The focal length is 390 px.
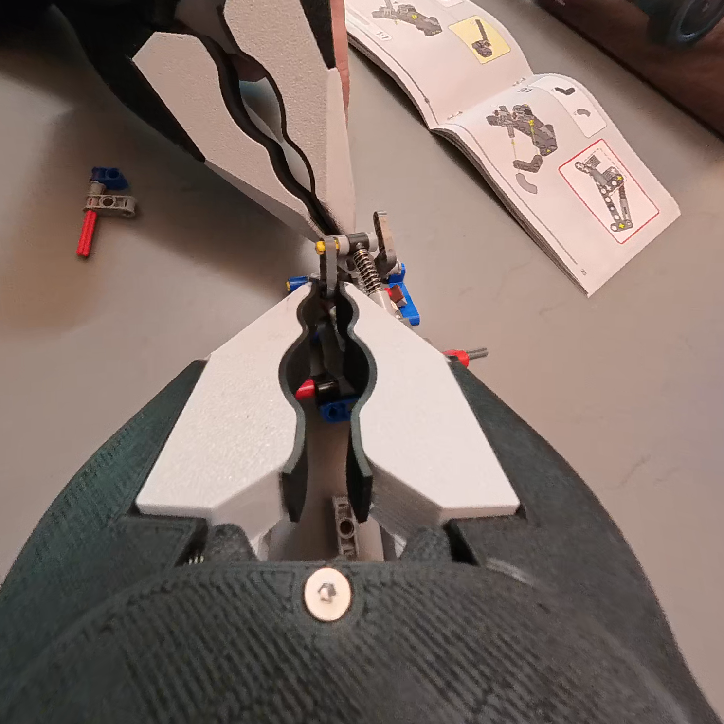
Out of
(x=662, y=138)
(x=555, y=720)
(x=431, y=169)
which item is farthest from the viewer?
(x=662, y=138)

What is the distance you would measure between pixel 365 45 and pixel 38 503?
11.55 inches

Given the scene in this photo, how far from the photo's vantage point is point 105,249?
0.170m

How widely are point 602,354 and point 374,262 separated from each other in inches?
5.48

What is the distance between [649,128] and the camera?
27.7 cm

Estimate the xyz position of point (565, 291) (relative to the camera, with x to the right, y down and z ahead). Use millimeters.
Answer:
(110, -41, 224)

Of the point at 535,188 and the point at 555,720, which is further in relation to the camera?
the point at 535,188

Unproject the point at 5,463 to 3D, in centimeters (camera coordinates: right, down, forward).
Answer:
(-13.7, 3.8, 14.3)

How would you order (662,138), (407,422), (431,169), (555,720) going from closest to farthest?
(555,720)
(407,422)
(431,169)
(662,138)

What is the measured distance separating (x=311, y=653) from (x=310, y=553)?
12.3cm

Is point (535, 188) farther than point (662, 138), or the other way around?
point (662, 138)

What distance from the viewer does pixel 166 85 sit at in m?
0.126

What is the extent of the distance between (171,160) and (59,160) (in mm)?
54

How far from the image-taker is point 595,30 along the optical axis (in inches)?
11.06

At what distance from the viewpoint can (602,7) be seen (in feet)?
0.883

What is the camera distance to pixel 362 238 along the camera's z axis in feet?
0.468

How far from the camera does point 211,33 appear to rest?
136 mm

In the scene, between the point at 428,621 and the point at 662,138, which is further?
the point at 662,138

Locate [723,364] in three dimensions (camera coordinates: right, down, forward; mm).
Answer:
(195, -2, 235)

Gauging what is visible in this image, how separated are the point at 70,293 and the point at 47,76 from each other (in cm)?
13.2

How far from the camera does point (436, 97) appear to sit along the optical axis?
23.3cm

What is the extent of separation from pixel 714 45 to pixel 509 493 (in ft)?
1.160

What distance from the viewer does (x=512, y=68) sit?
0.257 m
